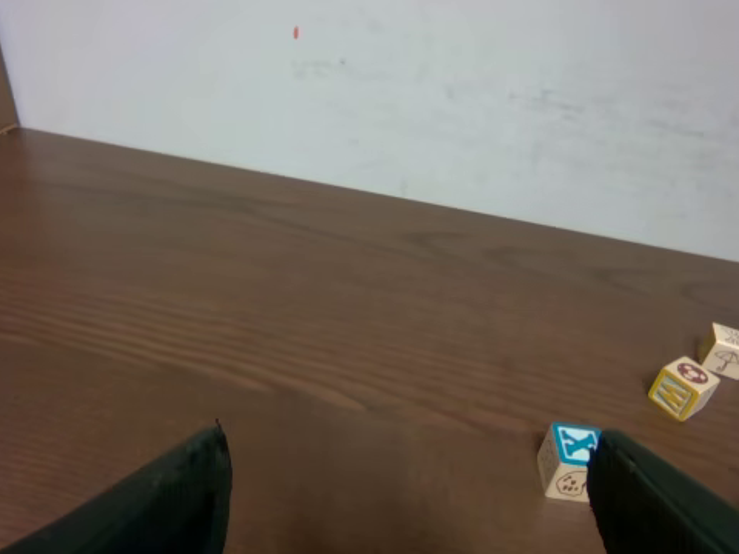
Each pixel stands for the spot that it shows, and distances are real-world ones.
distance from point (x=421, y=126) to point (x=294, y=394) ... 0.357 m
point (x=687, y=266) depth from viewpoint ... 0.542 m
point (x=145, y=403) z-depth ... 0.313 m
deeper of point (x=294, y=394) and point (x=607, y=225) ... Point (x=607, y=225)
point (x=421, y=126) compared to point (x=100, y=254), nearer ... Point (x=100, y=254)
